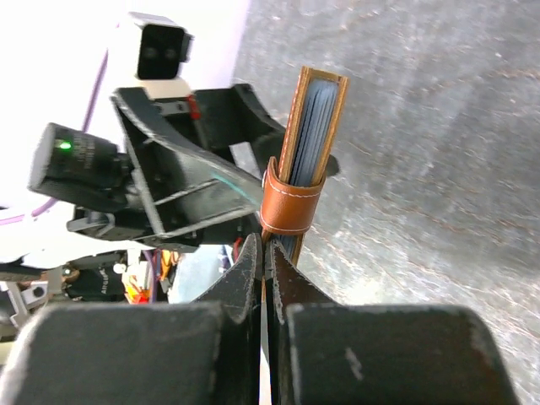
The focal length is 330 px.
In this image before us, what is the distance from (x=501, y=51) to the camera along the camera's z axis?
7.11 inches

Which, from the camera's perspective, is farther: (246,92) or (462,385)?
(246,92)

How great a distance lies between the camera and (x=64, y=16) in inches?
20.95

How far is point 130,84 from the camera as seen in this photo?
25.0cm

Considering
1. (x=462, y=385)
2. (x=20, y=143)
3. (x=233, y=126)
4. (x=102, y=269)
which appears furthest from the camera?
(x=102, y=269)

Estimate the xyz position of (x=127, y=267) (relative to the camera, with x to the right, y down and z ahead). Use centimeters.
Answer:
(-58.8, 26.4, 137.4)

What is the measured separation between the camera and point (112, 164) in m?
0.28

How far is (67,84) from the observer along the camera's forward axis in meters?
0.59

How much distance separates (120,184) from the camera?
0.947ft

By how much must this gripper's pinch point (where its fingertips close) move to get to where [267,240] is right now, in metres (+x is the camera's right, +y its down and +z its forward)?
(0.002, -0.002, -0.012)

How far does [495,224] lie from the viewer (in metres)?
0.18

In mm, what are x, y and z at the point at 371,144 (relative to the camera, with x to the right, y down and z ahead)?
(84, -48, 268)

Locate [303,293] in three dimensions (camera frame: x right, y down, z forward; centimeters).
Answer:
(0.9, 2.3, 8.4)

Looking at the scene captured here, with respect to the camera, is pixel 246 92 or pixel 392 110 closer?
pixel 392 110

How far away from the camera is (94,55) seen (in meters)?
0.57

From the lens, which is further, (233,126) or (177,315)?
(233,126)

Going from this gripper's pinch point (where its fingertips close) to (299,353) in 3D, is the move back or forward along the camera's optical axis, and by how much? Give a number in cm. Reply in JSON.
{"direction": "back", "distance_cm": 11.7}

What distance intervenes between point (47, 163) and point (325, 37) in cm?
27.8

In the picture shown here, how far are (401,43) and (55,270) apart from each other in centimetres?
90.4

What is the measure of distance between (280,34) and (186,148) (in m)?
0.31

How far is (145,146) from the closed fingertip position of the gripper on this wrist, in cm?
11.2

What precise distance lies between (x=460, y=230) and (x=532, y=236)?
3.8 centimetres

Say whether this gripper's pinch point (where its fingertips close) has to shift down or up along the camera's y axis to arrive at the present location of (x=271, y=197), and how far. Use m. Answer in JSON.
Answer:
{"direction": "up", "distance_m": 0.020}

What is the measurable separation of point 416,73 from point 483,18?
4.8 centimetres

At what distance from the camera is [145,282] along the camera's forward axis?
137.5cm

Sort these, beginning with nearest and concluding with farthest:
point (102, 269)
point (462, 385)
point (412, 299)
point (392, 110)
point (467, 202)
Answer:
point (462, 385)
point (467, 202)
point (412, 299)
point (392, 110)
point (102, 269)

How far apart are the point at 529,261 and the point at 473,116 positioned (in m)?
0.09
